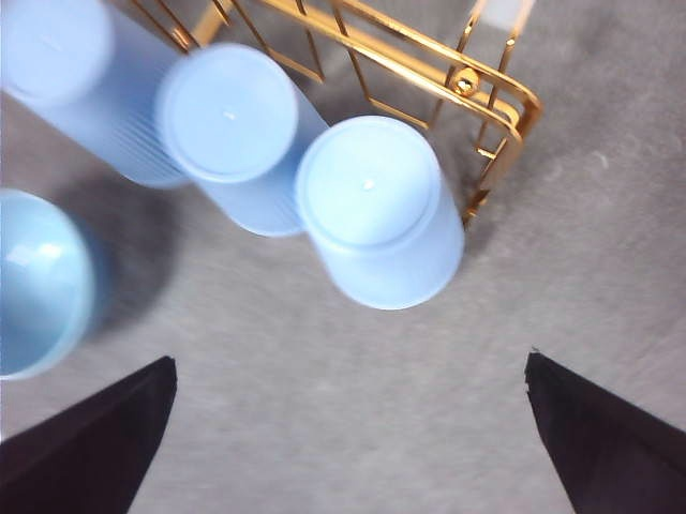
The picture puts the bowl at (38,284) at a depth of 356 mm.
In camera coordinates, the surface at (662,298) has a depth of 298 mm.
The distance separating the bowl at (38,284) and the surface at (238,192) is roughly 241 mm.
